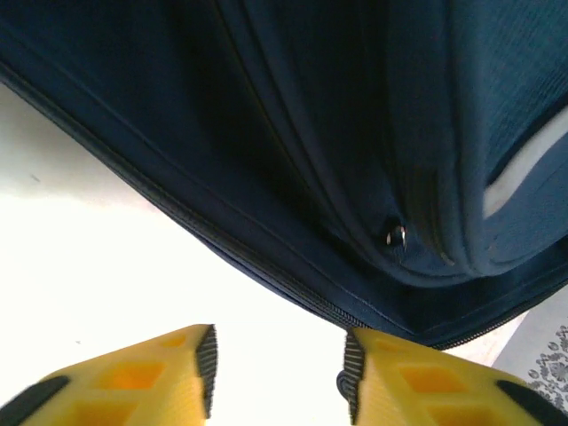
1. what depth is the spot at pixel [204, 294] at
[m] Just the number.
0.163
2. what depth is the spot at pixel [423, 381] at
[m] Just the number.
0.072
3. what depth is the spot at pixel [355, 380] at
[m] Just the number.
0.083
4. what depth is the spot at pixel [198, 316] at
[m] Just the number.
0.167
5. what depth is the spot at pixel [399, 381] at
[m] Just the number.
0.064
